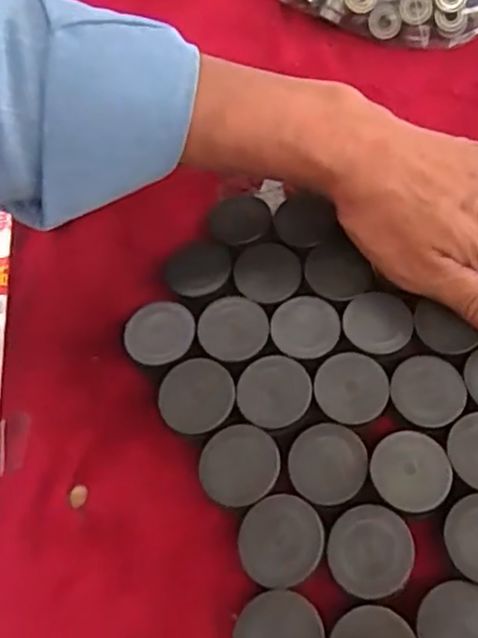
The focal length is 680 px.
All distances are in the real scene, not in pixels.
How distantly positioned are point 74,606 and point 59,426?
7.3 centimetres

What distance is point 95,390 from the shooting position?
333 mm

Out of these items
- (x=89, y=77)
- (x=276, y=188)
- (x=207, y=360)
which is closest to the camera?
(x=89, y=77)

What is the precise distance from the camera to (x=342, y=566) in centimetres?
27.5

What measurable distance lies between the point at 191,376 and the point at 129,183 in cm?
9.5

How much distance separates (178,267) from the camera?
35.1 centimetres

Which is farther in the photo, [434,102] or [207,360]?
[434,102]

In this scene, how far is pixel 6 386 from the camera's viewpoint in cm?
33.5

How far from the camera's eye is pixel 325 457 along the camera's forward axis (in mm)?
294

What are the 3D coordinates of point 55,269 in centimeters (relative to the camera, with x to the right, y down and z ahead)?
(-9.1, -2.7, 35.8)

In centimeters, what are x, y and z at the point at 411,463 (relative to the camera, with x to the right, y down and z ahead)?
(7.2, 5.9, 28.7)

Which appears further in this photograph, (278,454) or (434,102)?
(434,102)

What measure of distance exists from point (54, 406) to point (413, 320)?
0.554 feet

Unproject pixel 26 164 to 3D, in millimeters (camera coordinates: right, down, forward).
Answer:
(-94, -70, 310)

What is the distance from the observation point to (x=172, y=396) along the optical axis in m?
0.31

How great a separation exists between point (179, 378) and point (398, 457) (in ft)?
0.33

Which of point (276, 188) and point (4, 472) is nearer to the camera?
point (4, 472)

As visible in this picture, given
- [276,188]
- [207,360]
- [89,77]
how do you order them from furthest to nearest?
1. [276,188]
2. [207,360]
3. [89,77]

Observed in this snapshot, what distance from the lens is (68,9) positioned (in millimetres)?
299

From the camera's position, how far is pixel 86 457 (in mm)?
321

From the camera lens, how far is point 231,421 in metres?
0.30

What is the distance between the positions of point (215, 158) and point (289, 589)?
7.21 inches

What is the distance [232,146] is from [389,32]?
18.8cm
